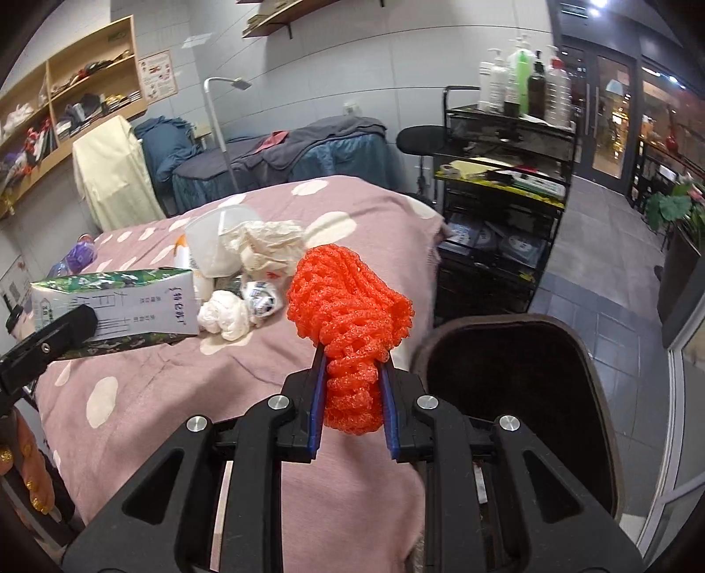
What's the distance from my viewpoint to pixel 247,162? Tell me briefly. In camera coordinates, pixel 247,162 has a depth of 873 millimetres.
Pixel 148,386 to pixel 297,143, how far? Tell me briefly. The vector from pixel 148,386 to pixel 297,143 has a length of 917 millimetres.
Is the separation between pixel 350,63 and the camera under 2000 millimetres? yes
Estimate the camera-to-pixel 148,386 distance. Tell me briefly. From the viewpoint of this photo, pixel 148,386 is 200 millimetres away.
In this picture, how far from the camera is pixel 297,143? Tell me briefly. Pixel 297,143 sits 878 millimetres from the camera.
